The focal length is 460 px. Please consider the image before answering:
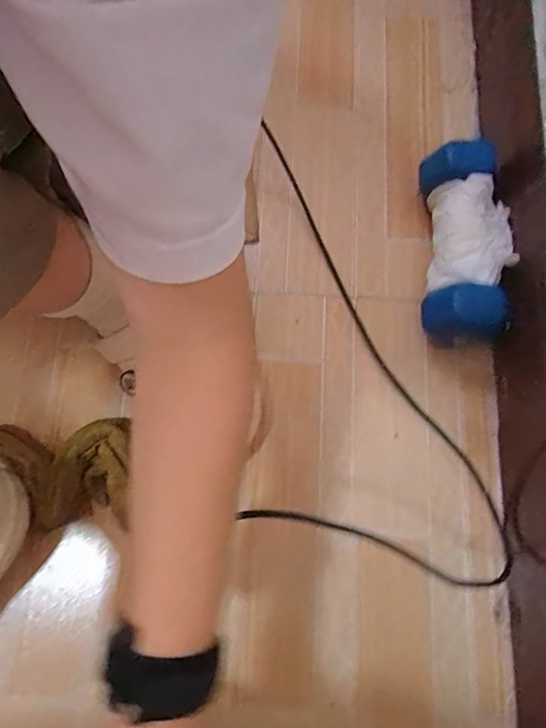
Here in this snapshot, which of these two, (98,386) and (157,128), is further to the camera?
(98,386)

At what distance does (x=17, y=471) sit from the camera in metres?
0.397

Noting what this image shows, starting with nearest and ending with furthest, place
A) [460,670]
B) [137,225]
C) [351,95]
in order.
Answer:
[137,225], [460,670], [351,95]

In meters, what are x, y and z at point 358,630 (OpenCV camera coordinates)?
(0.073, 0.227, 0.388)

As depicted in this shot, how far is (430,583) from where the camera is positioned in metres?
0.385

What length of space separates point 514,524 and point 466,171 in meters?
0.330

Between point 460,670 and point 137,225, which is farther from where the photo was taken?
point 460,670

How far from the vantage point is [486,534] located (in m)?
0.406

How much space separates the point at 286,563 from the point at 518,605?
0.199 m

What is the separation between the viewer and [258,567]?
1.350 ft

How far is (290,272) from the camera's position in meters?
0.477

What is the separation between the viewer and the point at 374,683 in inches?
14.95

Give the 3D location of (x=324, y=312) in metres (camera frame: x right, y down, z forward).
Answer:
(0.051, -0.051, 0.452)

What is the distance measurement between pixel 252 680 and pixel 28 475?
259mm

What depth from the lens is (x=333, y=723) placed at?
372 mm

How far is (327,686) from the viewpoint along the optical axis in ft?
1.250

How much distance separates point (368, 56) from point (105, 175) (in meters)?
0.533

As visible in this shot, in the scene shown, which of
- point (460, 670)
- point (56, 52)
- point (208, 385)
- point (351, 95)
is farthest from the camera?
point (351, 95)

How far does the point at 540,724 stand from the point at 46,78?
1.716ft

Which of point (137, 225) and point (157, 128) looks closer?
point (157, 128)

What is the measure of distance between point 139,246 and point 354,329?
0.313m

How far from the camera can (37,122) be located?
145 millimetres

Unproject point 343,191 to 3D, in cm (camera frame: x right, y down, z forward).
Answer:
(7.7, -19.0, 50.2)
